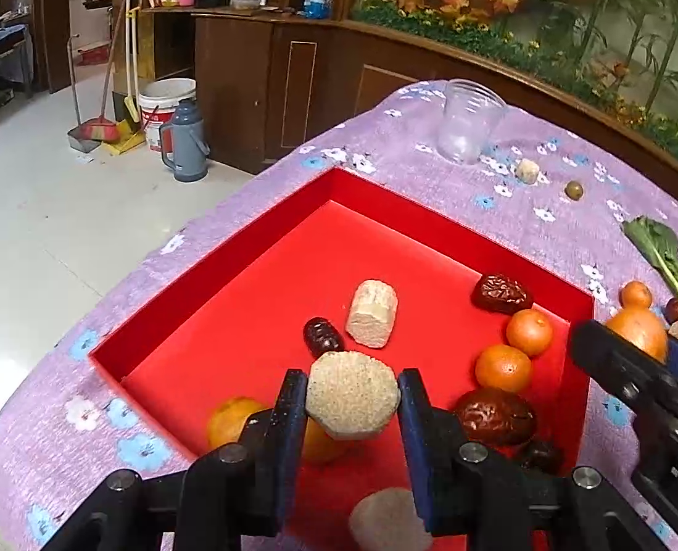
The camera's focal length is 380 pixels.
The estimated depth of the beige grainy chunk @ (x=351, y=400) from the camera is 10.8cm.
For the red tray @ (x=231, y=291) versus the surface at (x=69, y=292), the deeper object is the surface at (x=69, y=292).
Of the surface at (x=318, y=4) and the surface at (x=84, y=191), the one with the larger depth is the surface at (x=84, y=191).
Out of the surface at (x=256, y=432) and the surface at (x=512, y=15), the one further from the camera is the surface at (x=512, y=15).
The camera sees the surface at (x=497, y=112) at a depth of 37.7cm.
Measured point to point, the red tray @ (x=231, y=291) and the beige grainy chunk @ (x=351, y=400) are 15.1cm apart.
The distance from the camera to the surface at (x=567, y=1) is 86.1cm.
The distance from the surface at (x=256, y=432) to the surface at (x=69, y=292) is 138.1cm.
